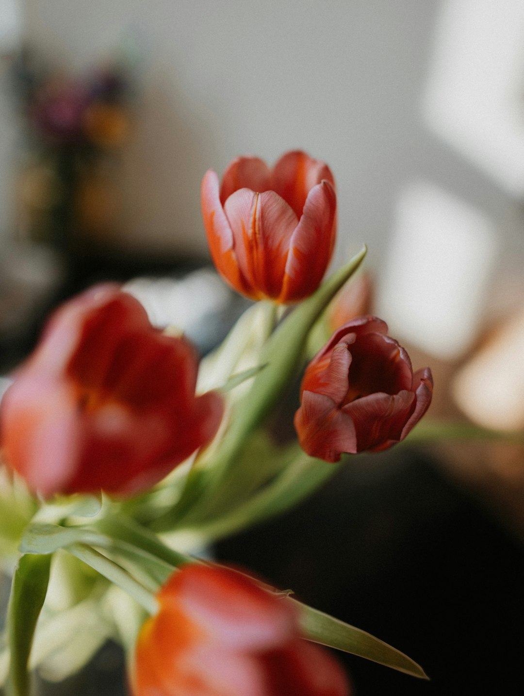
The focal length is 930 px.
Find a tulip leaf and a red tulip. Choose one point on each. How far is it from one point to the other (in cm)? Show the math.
Tulip leaf: pixel (352, 641), depth: about 31.7 cm
Red tulip: pixel (271, 225), depth: about 33.7 cm
Offset across the image: about 14.7 cm
Depth offset = 33.7 - 31.7 = 2.0 cm
Distance = sqrt(offset across the image^2 + depth offset^2) = sqrt(14.7^2 + 2.0^2) = 14.8 cm
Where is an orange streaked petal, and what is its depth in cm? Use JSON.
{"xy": [231, 607], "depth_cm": 26.3}
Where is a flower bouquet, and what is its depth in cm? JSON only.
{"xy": [70, 149], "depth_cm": 199.5}
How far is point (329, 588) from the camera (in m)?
0.848
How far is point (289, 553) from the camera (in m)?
0.881
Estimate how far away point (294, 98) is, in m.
2.148
